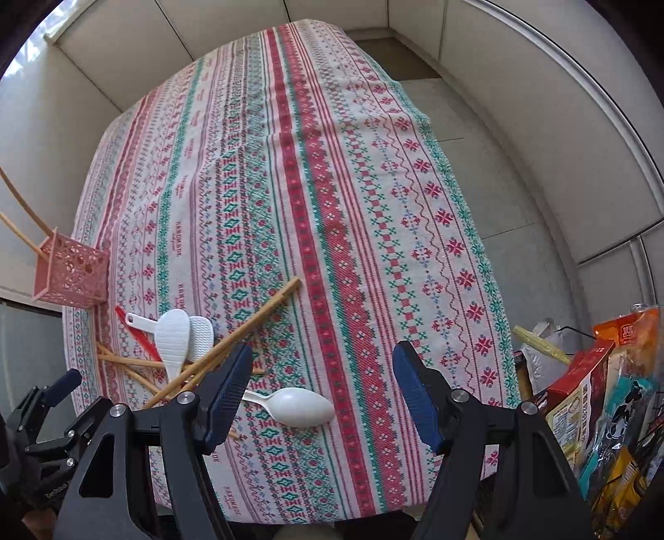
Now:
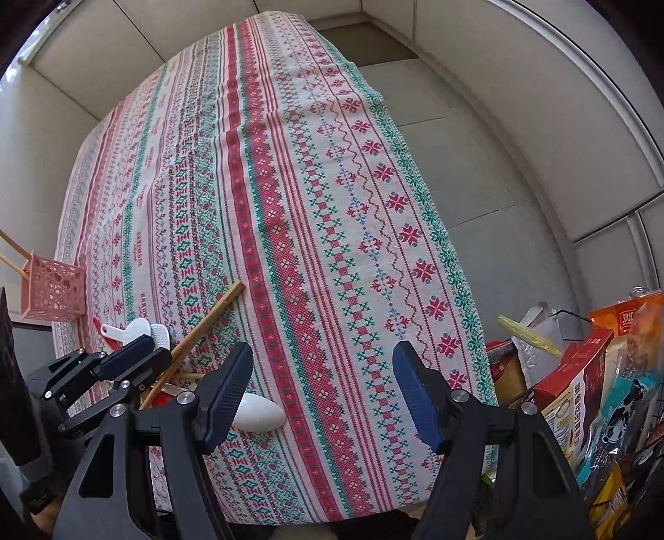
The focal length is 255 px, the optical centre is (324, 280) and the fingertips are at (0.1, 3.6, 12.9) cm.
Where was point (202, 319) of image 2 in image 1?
[251, 313]
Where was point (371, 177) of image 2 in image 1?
[422, 193]
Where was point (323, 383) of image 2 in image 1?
[373, 378]
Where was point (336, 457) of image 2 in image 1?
[378, 450]
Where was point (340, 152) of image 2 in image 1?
[393, 166]
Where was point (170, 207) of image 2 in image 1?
[217, 200]
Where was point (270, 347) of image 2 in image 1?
[325, 343]
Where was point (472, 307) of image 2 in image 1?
[503, 313]
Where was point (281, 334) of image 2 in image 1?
[336, 330]
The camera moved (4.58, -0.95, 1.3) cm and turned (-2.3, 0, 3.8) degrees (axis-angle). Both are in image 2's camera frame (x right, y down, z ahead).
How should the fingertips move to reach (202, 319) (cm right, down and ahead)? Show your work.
In image 1: (251, 313)
Lens distortion: too large to triangulate
Depth by eye ~ 20.5 cm
Right of the camera ~ -10.8 cm
Down from the camera ~ 3.4 cm
From the fingertips = (right, down, depth) - fingertips = (-10.8, 3.4, 20.5) - (0.1, 3.6, 12.9) = (-10.9, -0.2, 7.6) cm
Between the fingers? no
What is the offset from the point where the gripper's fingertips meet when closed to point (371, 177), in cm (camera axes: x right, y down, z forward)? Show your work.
In image 1: (422, 193)
Lens distortion: too large to triangulate
Depth by eye ~ 19.7 cm
Right of the camera ~ 3.9 cm
Down from the camera ~ -8.5 cm
From the fingertips = (right, down, depth) - fingertips = (3.9, -8.5, 19.7) - (0.1, 3.6, 12.9) = (3.8, -12.1, 6.8) cm
Between the fingers? no
